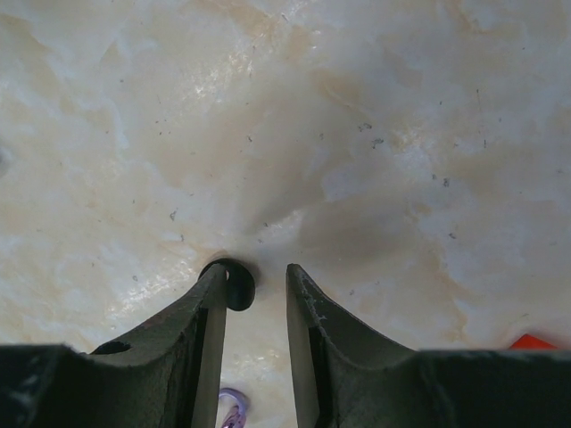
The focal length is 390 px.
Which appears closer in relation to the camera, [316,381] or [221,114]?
[316,381]

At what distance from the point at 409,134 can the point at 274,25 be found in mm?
57

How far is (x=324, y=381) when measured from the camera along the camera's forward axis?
64 millimetres

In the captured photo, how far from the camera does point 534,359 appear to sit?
3.4cm

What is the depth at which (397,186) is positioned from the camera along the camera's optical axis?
0.14m

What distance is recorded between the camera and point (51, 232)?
18.1 centimetres

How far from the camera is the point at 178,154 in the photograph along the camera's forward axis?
14.9 cm

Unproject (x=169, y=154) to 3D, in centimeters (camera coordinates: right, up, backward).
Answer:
(-4.6, 2.3, -15.0)

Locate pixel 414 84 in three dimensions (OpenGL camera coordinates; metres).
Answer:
(0.040, 0.041, -0.123)

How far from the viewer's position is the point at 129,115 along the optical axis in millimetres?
144

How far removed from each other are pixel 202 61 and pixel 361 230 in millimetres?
85

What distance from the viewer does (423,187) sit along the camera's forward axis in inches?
5.48

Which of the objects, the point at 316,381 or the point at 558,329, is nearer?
the point at 316,381

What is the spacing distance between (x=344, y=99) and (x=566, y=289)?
0.11m

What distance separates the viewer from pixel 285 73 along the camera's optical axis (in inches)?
5.04

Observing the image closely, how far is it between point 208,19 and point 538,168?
118 millimetres

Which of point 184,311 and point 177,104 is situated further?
point 177,104
